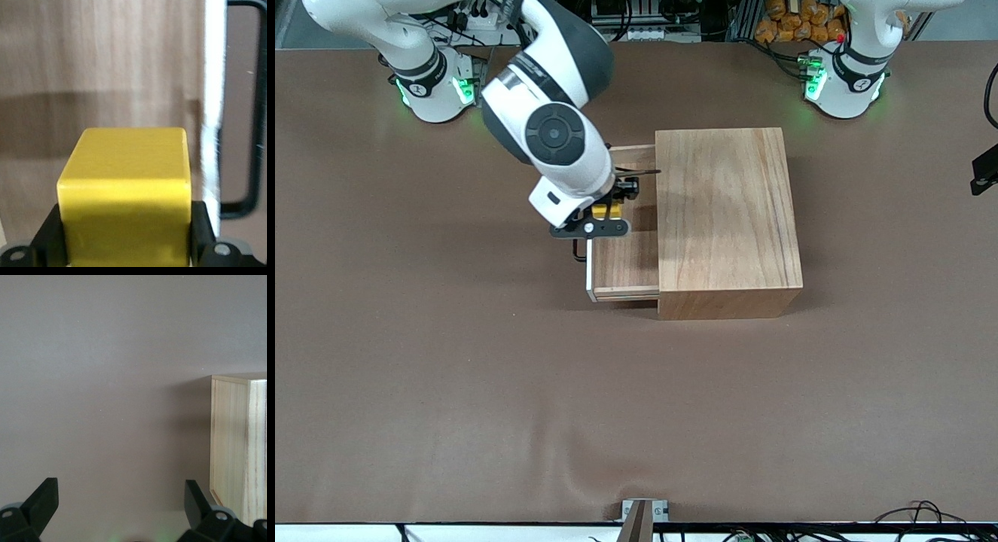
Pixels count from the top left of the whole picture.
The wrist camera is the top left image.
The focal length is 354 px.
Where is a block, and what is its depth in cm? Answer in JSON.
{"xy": [125, 204], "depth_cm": 12.8}
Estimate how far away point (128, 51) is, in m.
0.264
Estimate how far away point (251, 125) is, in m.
0.399
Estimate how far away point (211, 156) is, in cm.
22.2
